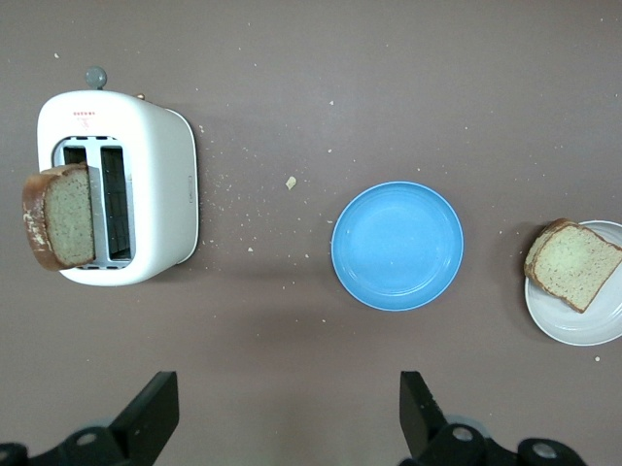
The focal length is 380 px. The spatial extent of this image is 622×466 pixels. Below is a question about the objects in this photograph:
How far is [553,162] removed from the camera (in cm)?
56.7

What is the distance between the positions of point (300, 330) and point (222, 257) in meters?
0.172

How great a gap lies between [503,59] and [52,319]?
0.809m

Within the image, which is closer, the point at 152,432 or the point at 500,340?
the point at 152,432

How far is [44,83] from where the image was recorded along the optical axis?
553 millimetres

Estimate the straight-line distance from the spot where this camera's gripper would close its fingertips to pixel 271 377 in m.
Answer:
0.492

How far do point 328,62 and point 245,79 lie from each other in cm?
12.3

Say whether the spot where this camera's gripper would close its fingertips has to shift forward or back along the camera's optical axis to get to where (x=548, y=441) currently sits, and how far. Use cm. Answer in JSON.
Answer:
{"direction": "back", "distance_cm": 6.7}

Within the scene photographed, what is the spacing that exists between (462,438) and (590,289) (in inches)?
23.64

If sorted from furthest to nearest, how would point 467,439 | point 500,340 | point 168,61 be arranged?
point 500,340, point 168,61, point 467,439

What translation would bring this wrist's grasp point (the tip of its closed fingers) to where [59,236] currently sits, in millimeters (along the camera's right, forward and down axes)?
(-241, 204, -63)

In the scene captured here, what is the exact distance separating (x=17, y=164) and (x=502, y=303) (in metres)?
0.789

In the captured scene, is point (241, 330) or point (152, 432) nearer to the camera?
point (152, 432)

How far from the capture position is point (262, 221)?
1.912 feet

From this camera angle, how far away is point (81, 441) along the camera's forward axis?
0.101 m

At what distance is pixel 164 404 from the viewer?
0.449ft

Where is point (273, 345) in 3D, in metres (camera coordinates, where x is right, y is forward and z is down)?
(-0.066, 0.613, 0.176)

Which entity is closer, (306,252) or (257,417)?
(306,252)

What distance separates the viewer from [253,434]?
2.093ft

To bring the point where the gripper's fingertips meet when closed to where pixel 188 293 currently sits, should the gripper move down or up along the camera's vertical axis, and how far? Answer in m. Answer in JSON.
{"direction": "down", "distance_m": 0.028}

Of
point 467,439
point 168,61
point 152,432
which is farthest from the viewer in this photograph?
point 168,61

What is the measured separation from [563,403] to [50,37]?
3.232 ft

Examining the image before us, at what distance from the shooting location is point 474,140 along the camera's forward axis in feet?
1.846

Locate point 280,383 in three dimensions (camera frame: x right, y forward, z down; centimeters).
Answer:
(-5.6, 62.4, 24.4)

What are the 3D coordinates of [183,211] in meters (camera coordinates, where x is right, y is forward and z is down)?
(-0.175, 0.503, -0.035)

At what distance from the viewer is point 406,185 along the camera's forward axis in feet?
1.823

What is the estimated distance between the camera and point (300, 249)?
1.933ft
